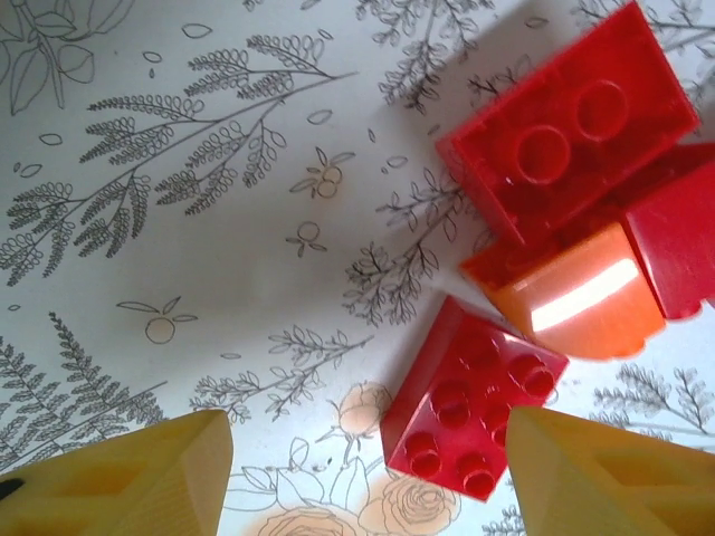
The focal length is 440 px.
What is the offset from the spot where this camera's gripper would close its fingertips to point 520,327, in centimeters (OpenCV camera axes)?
(3.4, -2.1, 0.3)

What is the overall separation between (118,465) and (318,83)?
0.313 ft

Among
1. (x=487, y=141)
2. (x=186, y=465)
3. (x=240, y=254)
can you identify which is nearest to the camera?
(x=186, y=465)

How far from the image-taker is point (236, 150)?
116 millimetres

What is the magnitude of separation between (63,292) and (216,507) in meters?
0.08

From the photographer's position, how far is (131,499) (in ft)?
0.19

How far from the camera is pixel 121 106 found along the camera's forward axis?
0.367ft

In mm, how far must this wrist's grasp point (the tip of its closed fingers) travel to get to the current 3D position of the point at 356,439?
47

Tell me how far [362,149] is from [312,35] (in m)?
0.03

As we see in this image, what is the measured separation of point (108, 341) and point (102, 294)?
0.01 m

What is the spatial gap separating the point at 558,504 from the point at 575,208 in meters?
0.06

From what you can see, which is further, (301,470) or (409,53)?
(301,470)

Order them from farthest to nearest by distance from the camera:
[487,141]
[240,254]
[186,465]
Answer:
[240,254], [487,141], [186,465]

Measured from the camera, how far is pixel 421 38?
112 mm

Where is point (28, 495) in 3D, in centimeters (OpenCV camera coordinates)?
(-4.7, 3.2, 6.0)

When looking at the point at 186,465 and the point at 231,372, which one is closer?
the point at 186,465

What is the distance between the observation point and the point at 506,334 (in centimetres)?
10.9

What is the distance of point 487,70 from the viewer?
0.374ft

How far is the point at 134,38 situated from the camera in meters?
0.11

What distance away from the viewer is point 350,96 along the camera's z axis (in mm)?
114

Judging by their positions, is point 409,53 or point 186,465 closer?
point 186,465

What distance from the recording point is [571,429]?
77 millimetres

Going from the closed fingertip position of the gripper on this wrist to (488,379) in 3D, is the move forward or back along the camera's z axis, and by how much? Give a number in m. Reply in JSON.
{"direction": "forward", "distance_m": 0.018}

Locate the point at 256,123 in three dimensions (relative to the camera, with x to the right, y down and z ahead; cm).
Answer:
(-2.8, -3.8, 11.4)

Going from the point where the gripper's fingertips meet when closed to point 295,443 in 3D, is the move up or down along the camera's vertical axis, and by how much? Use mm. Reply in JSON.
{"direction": "down", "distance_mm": 21}

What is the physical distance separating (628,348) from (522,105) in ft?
0.20

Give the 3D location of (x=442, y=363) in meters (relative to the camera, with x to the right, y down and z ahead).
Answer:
(0.021, 0.024, 0.112)
